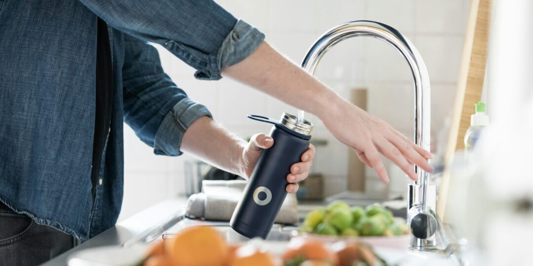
Would the navy water bottle at pixel (271, 177) go between two walls 0.1 meters apart? Answer: yes
Tell me the actual length of the shirt cuff at pixel (236, 47). (in meters) Reply in plain English. Answer: Somewhere around 0.13 meters.
From the camera, how far is the dish soap bottle at pixel (475, 126), in meters? Reply in plain English. Answer: Approximately 1.92 meters.
Checking: how far is the navy water bottle at pixel (271, 177) from the dish soap bottle at pixel (475, 126), in meters? Reply in plain English. Answer: Straight line: 0.57 meters.
Give an estimate of the overall length of the navy water bottle at pixel (271, 177). (in meters) Reply in plain English. Answer: 0.23 meters, roughly.
What's the distance from my viewpoint to the navy water bottle at pixel (271, 177), in meters? Reply in plain English. Answer: It's roughly 1.58 meters from the lens.
